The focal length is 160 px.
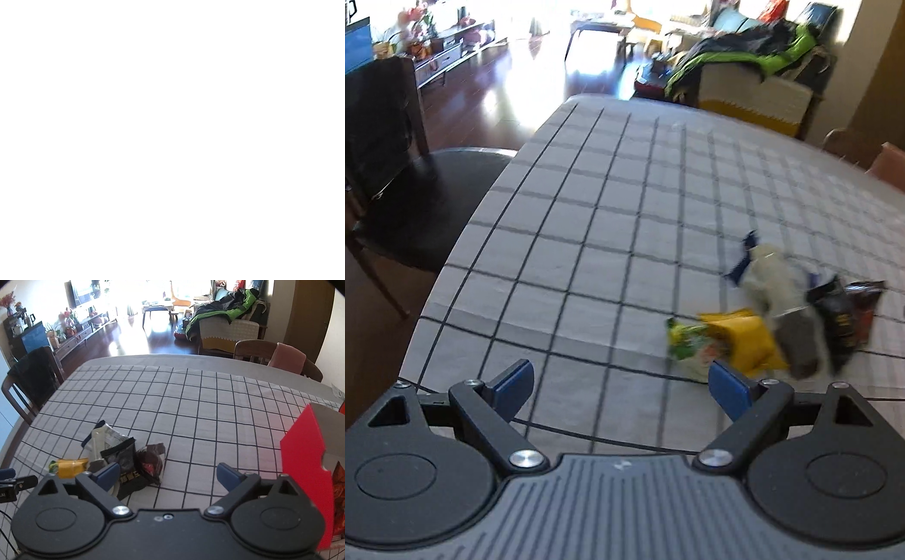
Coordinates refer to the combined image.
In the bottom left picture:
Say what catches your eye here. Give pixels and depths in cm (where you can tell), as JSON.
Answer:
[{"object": "red box", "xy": [306, 463]}, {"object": "checked cloth", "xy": [194, 400], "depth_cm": 32.7}]

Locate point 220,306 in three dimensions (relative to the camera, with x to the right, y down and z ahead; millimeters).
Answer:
(601, -1413, 1415)

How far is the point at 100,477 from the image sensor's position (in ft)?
0.300

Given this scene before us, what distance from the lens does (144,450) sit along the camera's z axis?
0.211 meters

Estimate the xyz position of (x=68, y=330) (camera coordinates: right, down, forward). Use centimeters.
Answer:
(-171.0, -164.3, 195.3)

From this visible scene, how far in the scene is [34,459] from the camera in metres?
0.246

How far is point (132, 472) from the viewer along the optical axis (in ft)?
0.670

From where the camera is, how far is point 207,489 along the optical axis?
0.216 meters

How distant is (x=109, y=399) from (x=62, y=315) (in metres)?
3.011

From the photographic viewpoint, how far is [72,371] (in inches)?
75.26

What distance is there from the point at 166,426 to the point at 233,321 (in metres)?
1.640

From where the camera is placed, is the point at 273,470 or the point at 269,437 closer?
the point at 273,470

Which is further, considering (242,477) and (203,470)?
(203,470)

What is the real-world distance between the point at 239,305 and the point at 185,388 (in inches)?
69.80

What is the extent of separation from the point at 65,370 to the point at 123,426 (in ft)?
7.854

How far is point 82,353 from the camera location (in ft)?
7.544

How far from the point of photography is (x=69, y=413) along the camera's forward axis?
0.322m

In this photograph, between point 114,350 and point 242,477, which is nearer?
point 242,477
